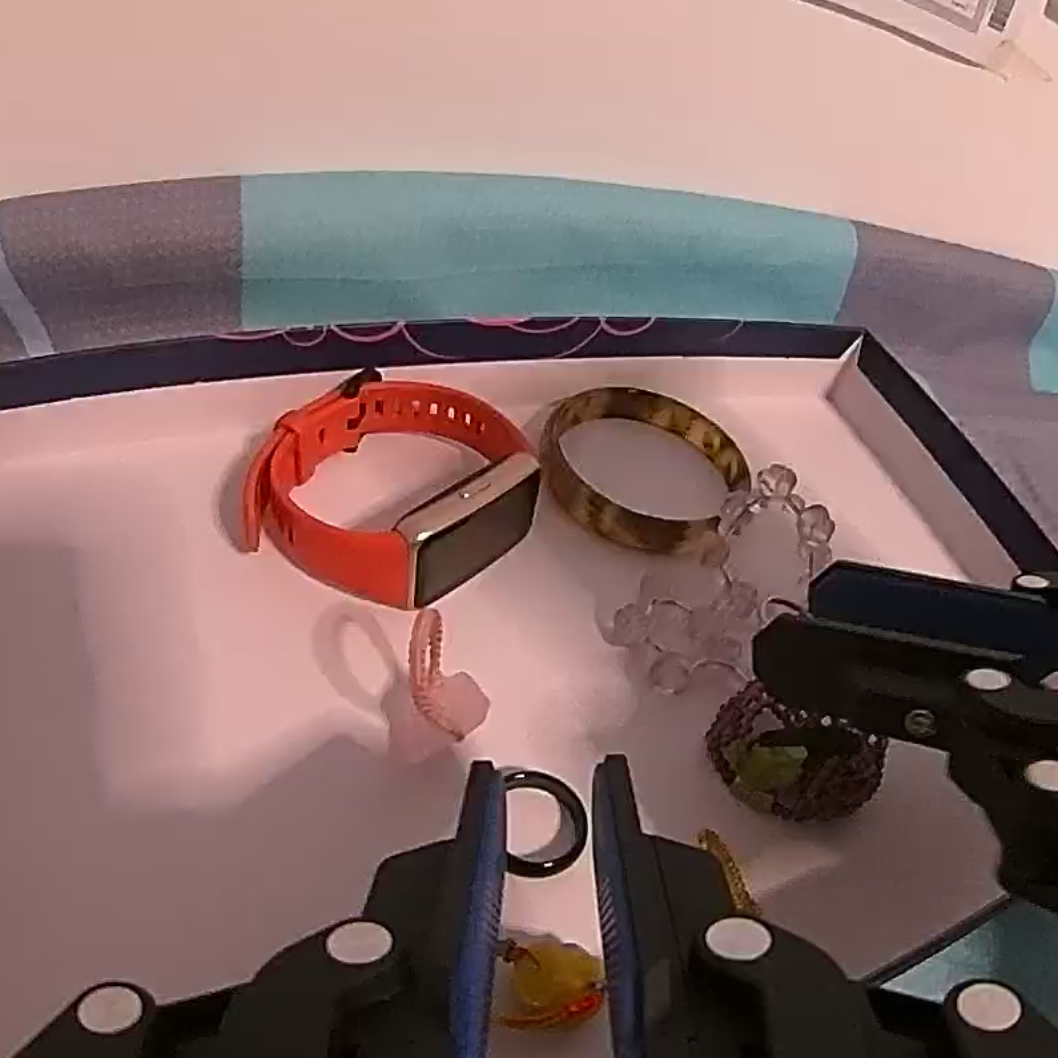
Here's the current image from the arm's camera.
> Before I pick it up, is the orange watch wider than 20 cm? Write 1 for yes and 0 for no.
0
